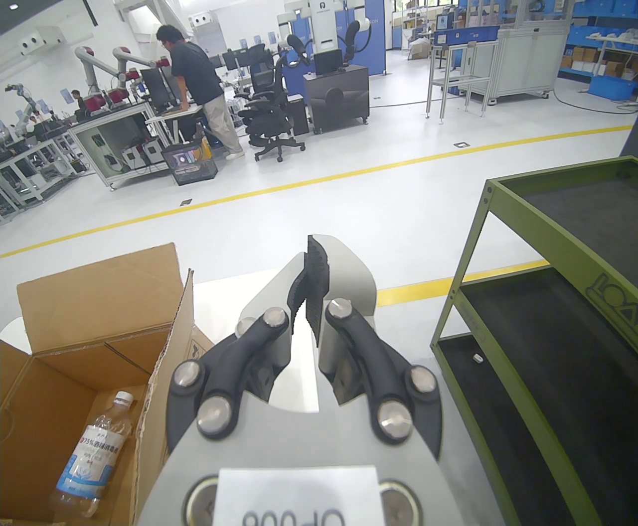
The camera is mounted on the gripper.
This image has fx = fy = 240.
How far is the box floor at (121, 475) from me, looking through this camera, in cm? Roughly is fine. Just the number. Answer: 35
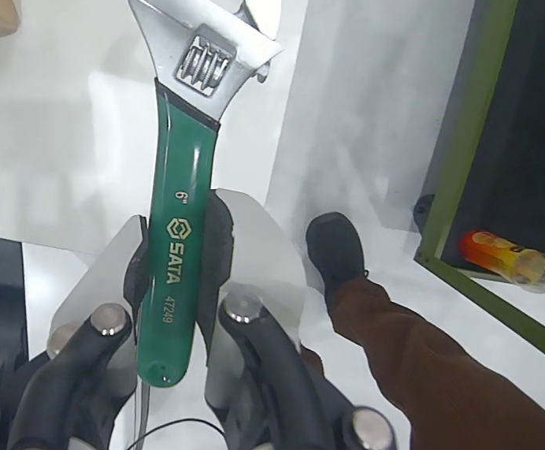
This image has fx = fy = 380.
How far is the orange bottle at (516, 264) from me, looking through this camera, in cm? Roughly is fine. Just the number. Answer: 70
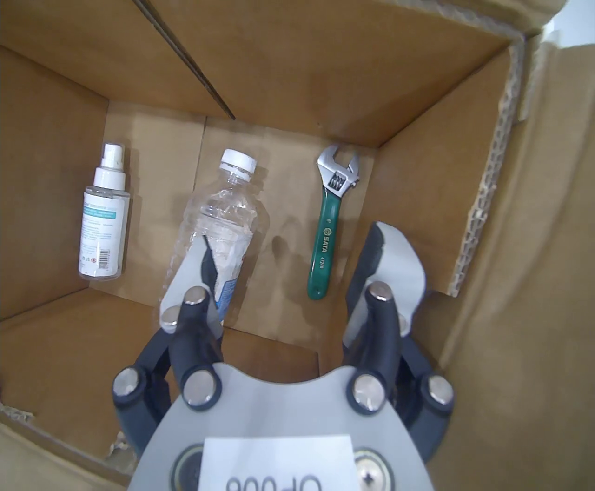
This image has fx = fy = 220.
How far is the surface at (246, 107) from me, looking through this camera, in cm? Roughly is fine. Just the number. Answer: 19
